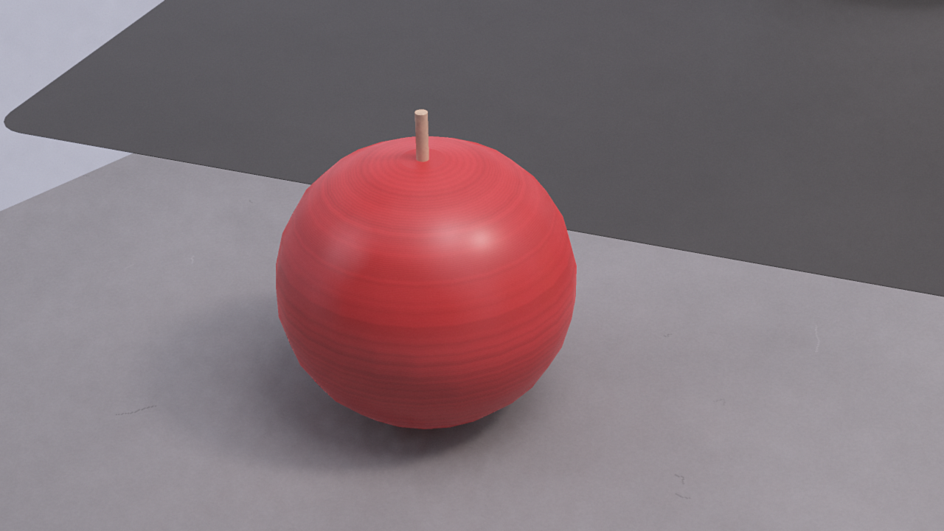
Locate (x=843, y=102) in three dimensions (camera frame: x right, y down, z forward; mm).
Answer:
(109, -48, 446)

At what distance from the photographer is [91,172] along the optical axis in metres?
0.414

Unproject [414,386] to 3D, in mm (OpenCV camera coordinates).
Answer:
(-11, 23, 291)

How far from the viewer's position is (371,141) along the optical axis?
42.8 cm

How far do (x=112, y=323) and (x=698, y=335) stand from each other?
0.135 meters

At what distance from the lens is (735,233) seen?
1.259ft

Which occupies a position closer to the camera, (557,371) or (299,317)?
(299,317)

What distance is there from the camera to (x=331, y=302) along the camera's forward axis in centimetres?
28.9

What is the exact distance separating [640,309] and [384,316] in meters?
0.090

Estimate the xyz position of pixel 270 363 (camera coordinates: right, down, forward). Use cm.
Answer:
(-4.5, 2.2, 33.9)

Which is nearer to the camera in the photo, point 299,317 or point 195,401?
point 299,317

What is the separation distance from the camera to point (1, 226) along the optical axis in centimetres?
39.1

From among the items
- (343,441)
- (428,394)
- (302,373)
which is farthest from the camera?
(302,373)

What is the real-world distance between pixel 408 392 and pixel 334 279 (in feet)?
0.085

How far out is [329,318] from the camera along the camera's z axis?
0.290m

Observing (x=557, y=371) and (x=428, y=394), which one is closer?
(x=428, y=394)

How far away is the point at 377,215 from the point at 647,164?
0.472 feet

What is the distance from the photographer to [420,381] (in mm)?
290

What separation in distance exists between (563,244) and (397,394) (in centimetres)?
4.5

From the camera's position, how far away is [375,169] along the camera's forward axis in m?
0.298

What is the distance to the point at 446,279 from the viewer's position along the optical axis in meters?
0.284

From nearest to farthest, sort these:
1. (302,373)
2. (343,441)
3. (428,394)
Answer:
(428,394) < (343,441) < (302,373)
